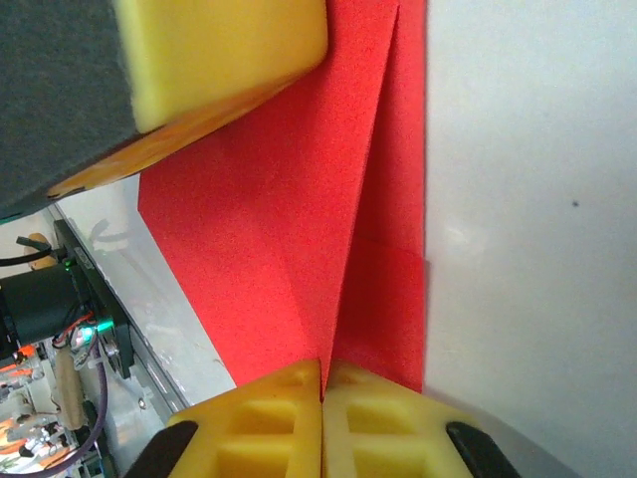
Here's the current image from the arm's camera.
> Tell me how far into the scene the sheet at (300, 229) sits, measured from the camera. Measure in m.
0.094 metres
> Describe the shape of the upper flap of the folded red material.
It is an angular flap with straight edges that narrows to a point at the gripper.
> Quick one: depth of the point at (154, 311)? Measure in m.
0.231 metres
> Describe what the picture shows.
Yellow gripper fingers pinch the edge of a folded red sheet on a pale, shiny surface, with a yellow and dark grey block at the upper left and cluttered equipment at the lower left.
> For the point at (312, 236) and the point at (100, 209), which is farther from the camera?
The point at (100, 209)
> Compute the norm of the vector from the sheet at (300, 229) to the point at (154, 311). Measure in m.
0.171 metres
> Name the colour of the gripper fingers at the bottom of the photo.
Pale yellow
